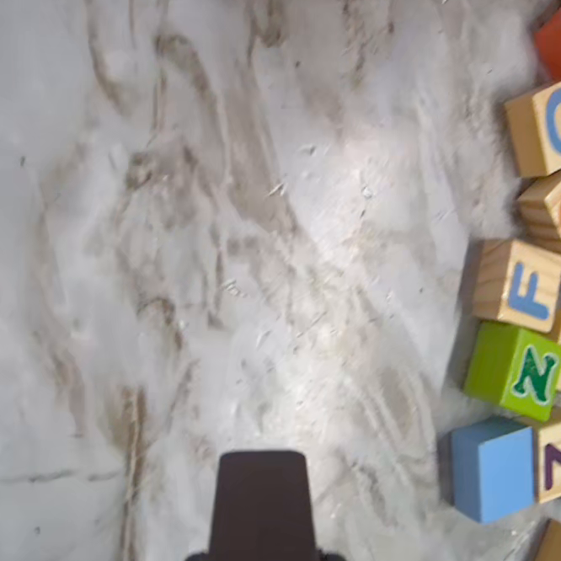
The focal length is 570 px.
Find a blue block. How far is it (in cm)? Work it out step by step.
Location: (494, 448)
Opposite edges: (452, 471), (533, 468)
Apparent size = sqrt((533 - 452)^2 + (471 - 468)^2) = 81 px
Actual size ≈ 3.3 cm
Depth = focal length * actual size / apparent size = 570 * 3.3 / 81 = 23.2 cm
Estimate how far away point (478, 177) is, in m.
0.224
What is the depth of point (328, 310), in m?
0.197
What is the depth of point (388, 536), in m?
0.214
